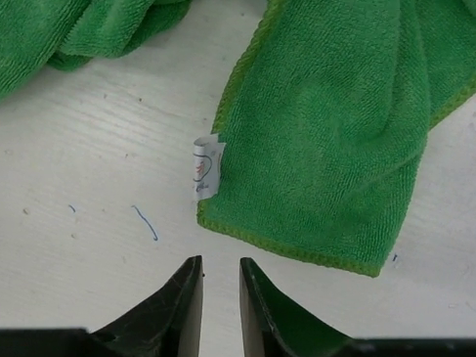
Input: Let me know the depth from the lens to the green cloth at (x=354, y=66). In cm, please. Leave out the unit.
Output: 14.2
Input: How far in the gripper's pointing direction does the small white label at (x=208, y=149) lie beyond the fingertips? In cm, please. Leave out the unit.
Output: 4.2
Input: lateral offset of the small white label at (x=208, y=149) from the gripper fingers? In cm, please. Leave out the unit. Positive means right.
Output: -0.5
